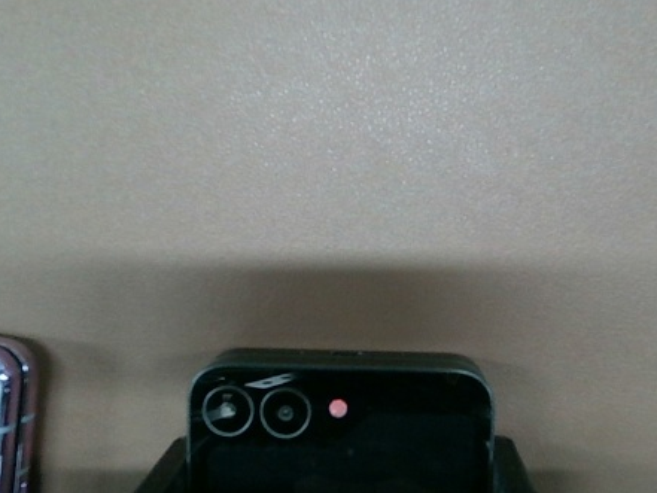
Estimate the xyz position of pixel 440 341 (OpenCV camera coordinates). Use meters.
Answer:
(0.028, 0.024, 0.142)

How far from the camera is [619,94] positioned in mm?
133

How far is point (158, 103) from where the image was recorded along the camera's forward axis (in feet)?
0.474

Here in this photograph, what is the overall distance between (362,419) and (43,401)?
8.4 cm

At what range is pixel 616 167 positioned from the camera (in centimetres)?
13.5

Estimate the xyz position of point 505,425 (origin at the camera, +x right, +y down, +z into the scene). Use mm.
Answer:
(45, 45, 142)

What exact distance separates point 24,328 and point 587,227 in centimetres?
14.4

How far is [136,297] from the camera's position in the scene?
0.149m

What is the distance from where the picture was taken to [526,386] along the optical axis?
0.463 feet

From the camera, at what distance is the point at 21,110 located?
0.148 m

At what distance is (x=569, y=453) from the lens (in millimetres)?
141

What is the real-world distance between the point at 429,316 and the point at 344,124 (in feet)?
0.169

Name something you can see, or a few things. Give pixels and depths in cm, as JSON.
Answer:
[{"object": "small squarish black phone", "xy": [338, 477], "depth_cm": 13.1}]

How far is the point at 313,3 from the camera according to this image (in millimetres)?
139

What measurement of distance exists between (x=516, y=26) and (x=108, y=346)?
5.05 inches
